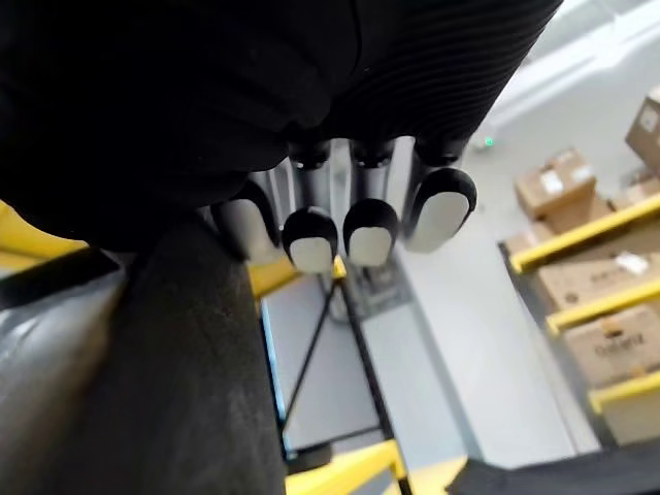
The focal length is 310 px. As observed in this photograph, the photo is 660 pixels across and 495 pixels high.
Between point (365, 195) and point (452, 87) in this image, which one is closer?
point (452, 87)

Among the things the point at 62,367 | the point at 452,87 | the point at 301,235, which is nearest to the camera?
the point at 62,367

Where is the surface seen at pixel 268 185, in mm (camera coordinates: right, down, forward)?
(-17, -24, 102)

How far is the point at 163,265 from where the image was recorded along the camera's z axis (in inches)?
2.72

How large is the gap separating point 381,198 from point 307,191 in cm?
2.7

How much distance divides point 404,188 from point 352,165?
21 millimetres

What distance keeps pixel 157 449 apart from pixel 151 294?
0.028 meters

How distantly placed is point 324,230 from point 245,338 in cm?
4.7

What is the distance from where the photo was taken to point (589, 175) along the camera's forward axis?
1293 millimetres

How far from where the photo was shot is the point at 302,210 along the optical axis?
0.116 metres

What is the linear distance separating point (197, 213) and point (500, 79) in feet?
0.275

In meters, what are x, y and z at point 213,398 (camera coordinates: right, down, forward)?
(-0.023, 0.029, 0.065)

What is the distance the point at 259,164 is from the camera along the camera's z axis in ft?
0.219

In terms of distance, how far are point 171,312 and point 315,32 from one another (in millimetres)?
58

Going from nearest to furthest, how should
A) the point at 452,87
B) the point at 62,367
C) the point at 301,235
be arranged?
the point at 62,367
the point at 452,87
the point at 301,235

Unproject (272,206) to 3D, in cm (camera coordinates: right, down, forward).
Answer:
(-1.7, -1.8, 10.7)

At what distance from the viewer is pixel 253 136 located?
0.061 metres

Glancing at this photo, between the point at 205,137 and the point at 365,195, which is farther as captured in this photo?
the point at 365,195

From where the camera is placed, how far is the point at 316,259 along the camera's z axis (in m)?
0.118

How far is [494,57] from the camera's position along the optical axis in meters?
0.063

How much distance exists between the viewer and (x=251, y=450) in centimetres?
7.2

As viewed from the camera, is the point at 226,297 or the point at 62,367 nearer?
the point at 62,367

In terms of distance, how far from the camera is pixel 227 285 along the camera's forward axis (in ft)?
0.291
